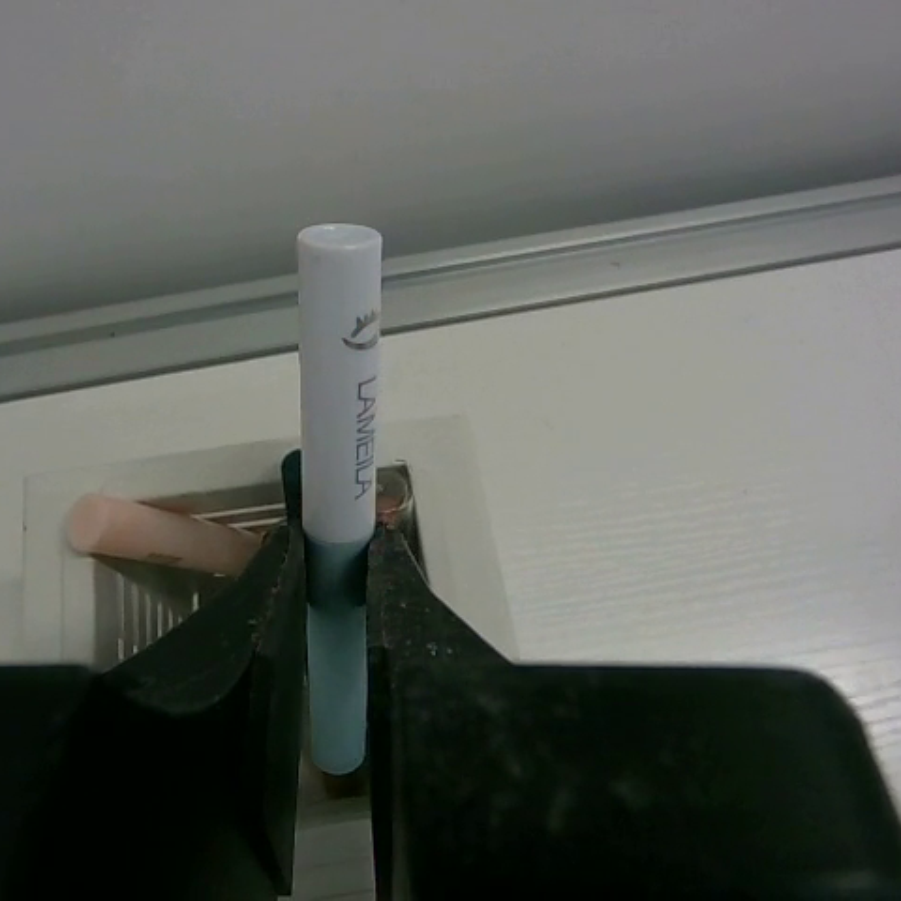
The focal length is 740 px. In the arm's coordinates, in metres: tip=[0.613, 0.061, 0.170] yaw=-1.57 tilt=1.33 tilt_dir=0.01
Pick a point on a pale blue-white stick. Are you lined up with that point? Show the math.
Pale blue-white stick: pixel (338, 254)
Where the gripper would land if it went straight down: (343, 543)
Offset right in the image ≈ 0.004 m
Offset up in the image ≈ 0.023 m
Image right, in the arm's axes = (cos(yaw), sin(yaw)) = (cos(-1.57), sin(-1.57)) = (0.001, -1.000)
Image up, in the arm's axes = (-sin(yaw), cos(yaw)) = (1.000, 0.001)
Move = offset right × image right + offset up × image up = 0.004 × (0.001, -1.000) + 0.023 × (1.000, 0.001) = (0.023, -0.004) m
Goal = tip + move = (0.613, 0.061) + (0.023, -0.004) = (0.636, 0.057) m
Length of the move = √(0.023² + (-0.004)²) = 0.023 m
Lined up (within 0.02 m)? 0.023 ≥ 0.02, so no
